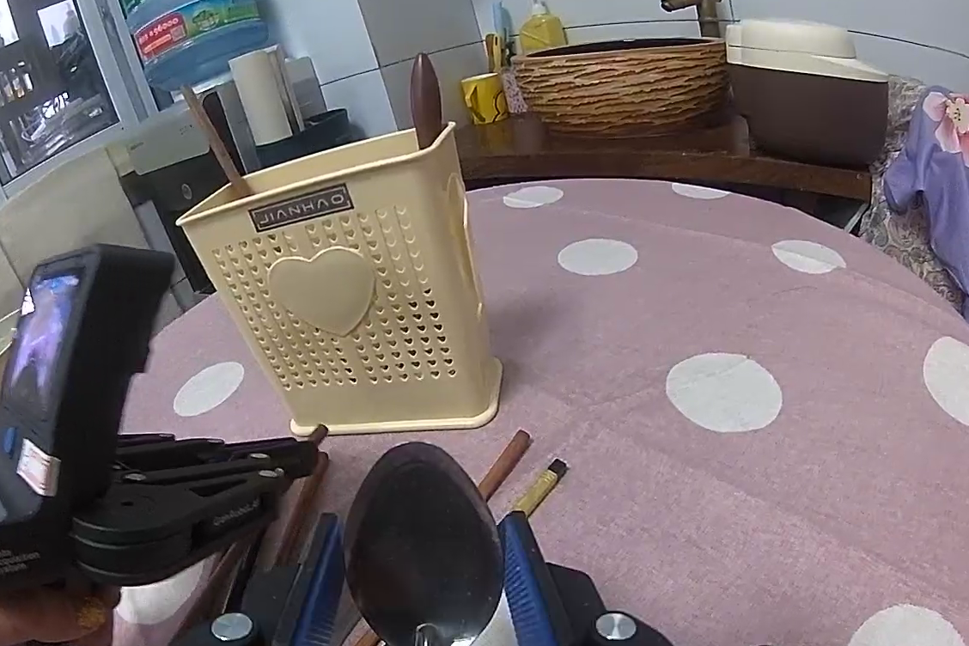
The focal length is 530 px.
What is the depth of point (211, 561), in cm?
26.7
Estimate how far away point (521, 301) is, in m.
0.395
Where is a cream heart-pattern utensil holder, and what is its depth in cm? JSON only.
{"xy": [345, 269], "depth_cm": 24.7}
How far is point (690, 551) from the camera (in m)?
0.199
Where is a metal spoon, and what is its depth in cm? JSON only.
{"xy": [422, 544], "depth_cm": 12.1}
